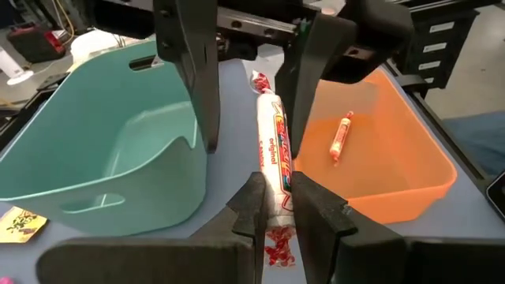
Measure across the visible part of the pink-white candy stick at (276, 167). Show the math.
True size ≈ 1.3 cm
Opposite edges: (259, 169), (290, 167)
Size in the image = √((290 - 259)² + (169 - 167)²) = 31 px
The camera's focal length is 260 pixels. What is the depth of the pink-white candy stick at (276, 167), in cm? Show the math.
Depth = focal length · true size / size in the image = 260 · 1.3 / 31 = 10.9 cm
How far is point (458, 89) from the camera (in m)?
1.432
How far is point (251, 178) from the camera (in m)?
0.097
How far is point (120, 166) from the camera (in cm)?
38.7
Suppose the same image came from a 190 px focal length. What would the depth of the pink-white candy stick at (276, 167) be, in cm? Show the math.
Depth = focal length · true size / size in the image = 190 · 1.3 / 31 = 8.0 cm
